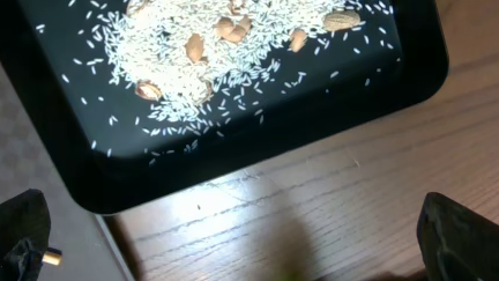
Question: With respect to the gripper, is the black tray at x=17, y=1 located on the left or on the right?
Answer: Compared with the jaws, the black tray at x=17, y=1 is off to the left.

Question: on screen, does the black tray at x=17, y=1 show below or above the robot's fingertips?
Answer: In the photo, the black tray at x=17, y=1 is above the robot's fingertips.

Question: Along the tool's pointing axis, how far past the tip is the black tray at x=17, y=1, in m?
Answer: Counting only the direction the gripper points, the black tray at x=17, y=1 is ahead of the jaw tips by 0.190 m.

